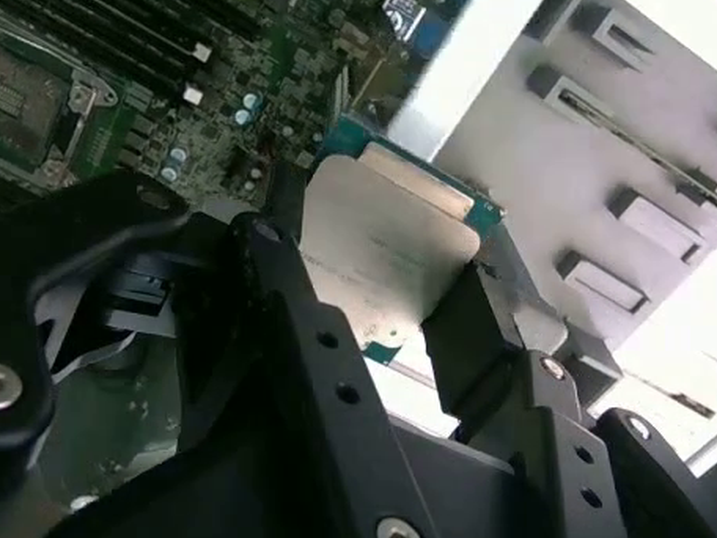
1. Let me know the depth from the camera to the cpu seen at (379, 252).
Depth: 14.6 cm.
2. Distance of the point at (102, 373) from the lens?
I'd say 33.6 cm.
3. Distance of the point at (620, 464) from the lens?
10.9 cm, roughly.
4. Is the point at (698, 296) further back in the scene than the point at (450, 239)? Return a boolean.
true
